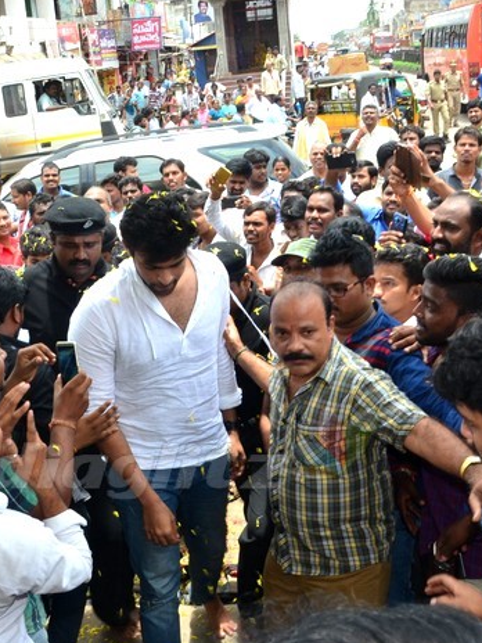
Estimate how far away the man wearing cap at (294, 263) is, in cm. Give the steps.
Endpoints: (315, 239), (277, 289)
Real size: about 29.4 cm
Size in the image = sqrt((315 - 277)^2 + (289 - 239)^2) = 63 px
Focal length: about 880 px
Distance from the camera = focal length * real size / size in the image = 880 * 29.4 / 63 = 410.7 cm
